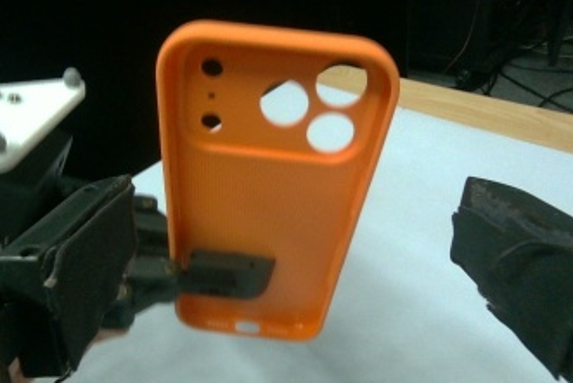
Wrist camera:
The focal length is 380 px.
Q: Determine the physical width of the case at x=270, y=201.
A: Just about 77 mm.
